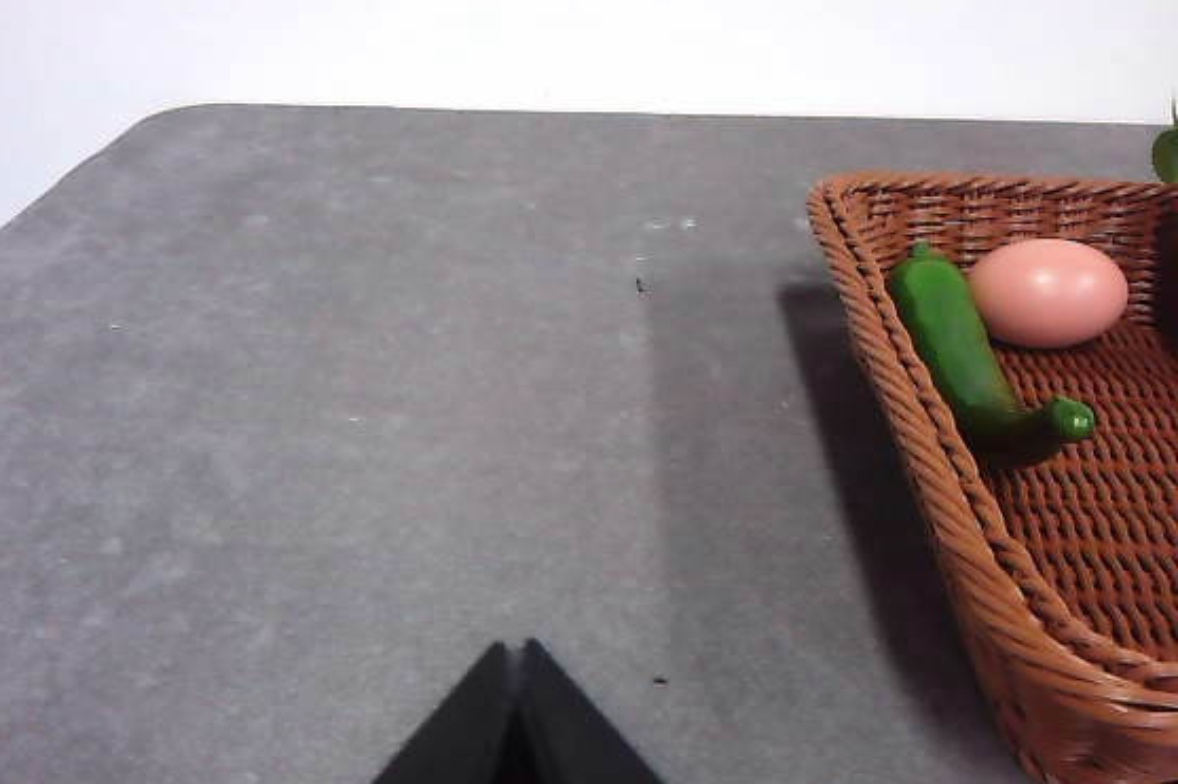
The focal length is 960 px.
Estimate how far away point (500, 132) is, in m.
0.67
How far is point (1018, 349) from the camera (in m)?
0.39
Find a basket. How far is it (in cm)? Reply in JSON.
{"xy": [935, 501], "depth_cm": 23.6}
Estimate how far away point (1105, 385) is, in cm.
37.1
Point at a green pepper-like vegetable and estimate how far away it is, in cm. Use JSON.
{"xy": [967, 351], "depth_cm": 34.2}
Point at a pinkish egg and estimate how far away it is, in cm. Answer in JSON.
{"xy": [1050, 288], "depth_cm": 36.8}
